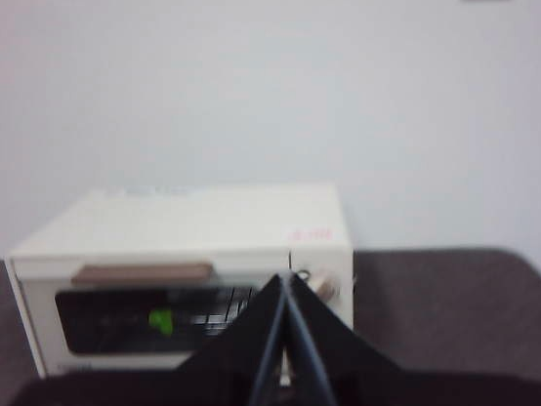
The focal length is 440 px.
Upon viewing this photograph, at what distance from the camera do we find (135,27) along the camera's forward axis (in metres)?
0.743

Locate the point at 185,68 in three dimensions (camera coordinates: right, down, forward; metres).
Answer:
(-0.146, -0.231, 0.762)

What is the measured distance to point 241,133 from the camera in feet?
2.612

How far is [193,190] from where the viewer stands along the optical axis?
0.632 metres

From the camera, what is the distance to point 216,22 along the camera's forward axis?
2.414ft

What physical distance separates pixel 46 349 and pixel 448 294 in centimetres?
57.7

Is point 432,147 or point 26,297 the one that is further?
point 432,147

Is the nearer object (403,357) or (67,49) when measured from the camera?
(403,357)

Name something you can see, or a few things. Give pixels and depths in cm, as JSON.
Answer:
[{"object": "oven", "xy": [184, 261], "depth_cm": 45.7}]

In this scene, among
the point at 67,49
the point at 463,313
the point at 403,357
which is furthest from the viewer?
the point at 67,49

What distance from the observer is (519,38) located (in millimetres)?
732

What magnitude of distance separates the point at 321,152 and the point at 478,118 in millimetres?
286

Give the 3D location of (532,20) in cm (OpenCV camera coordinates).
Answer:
(44.0, -30.6, 72.3)

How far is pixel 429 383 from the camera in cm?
5.7

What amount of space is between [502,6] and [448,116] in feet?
0.637

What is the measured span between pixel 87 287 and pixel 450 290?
0.548m

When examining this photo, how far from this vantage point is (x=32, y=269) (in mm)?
472

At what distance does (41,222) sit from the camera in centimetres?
87.8
